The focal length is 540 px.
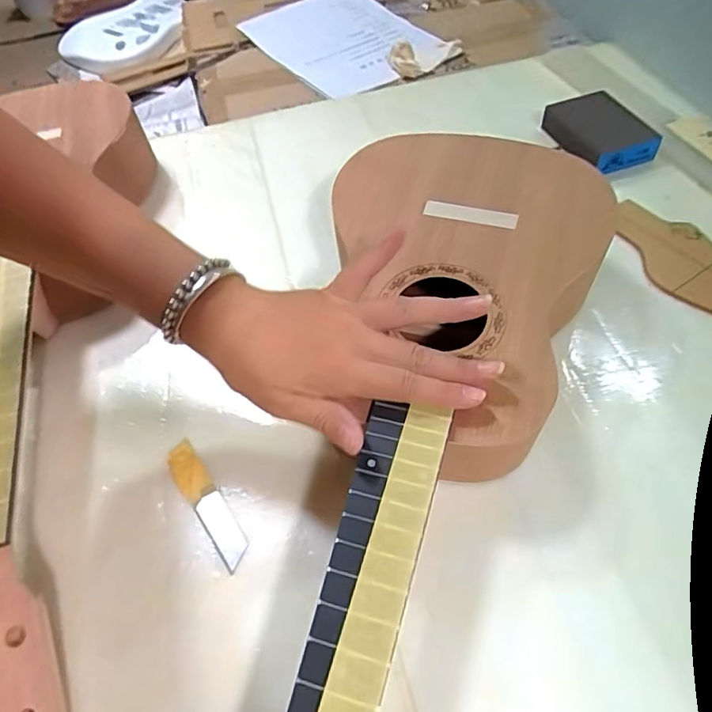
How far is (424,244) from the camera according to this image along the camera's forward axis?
39.1cm

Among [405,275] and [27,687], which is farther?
[405,275]

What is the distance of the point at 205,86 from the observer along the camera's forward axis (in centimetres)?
74.0

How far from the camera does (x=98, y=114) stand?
0.527 m

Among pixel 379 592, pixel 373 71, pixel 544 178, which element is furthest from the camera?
pixel 373 71

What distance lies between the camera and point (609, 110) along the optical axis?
0.549 metres

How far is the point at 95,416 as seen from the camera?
0.409 metres

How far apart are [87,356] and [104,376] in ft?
0.097

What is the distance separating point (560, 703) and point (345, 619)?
13.4 cm

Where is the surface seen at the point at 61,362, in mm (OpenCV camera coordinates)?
(-242, 6, 447)

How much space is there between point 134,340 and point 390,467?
0.850ft

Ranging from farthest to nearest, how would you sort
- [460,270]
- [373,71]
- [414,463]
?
1. [373,71]
2. [460,270]
3. [414,463]

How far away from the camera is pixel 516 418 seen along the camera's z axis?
0.304 meters

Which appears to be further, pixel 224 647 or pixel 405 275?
pixel 405 275

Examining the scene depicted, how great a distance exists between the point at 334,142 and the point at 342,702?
0.526 metres

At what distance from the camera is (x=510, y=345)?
33.2 centimetres

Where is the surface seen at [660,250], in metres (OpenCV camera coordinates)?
(0.250, -0.087, 0.447)

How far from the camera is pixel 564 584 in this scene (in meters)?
0.317

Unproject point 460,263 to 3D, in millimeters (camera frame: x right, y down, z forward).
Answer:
(71, -63, 370)

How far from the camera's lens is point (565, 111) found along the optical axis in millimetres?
562

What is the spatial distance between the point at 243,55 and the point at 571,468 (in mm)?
750

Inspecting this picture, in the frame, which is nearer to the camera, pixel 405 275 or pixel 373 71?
pixel 405 275

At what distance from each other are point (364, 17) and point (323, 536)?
0.796m
